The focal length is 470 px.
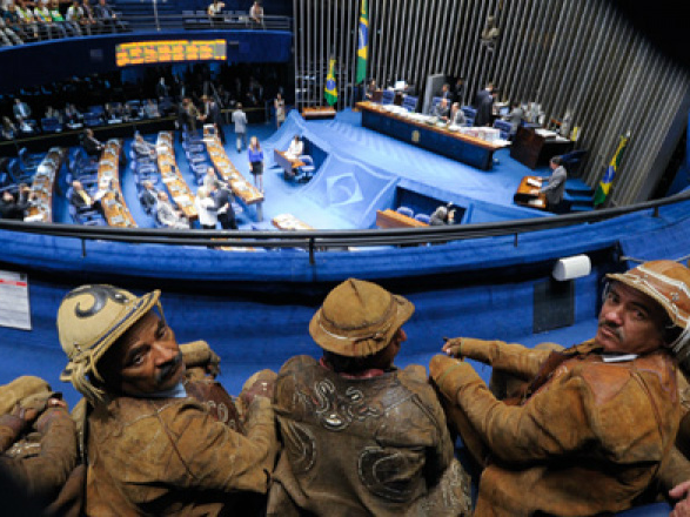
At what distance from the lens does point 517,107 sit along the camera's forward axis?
12256 millimetres

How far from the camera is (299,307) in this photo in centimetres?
329

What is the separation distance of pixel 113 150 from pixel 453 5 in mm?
10327

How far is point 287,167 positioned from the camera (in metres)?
11.9

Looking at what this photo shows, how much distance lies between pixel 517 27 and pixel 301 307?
12244 mm

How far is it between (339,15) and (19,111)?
10.0 metres

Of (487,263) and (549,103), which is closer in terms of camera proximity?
(487,263)

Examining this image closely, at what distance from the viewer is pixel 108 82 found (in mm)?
15881

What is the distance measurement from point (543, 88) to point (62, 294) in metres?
12.0

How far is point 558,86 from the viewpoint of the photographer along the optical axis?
447 inches

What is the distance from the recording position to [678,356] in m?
1.68

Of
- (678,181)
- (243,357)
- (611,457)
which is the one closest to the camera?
(611,457)

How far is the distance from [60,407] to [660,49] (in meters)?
10.2

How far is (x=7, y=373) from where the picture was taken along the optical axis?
10.2 ft

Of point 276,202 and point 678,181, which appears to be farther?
point 276,202

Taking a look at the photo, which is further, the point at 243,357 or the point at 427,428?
the point at 243,357

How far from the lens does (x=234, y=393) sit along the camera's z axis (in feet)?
10.2

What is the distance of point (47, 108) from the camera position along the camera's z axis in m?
14.0

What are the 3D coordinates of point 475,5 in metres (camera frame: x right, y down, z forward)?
(3.66, -7.11, 13.28)

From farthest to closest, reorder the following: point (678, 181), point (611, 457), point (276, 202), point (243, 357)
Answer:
point (276, 202)
point (678, 181)
point (243, 357)
point (611, 457)

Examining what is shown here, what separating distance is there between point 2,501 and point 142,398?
1.33 metres

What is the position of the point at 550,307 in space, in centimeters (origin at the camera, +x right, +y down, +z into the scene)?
(158, 37, 363)

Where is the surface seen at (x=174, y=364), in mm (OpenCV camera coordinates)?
(-615, 384, 1705)
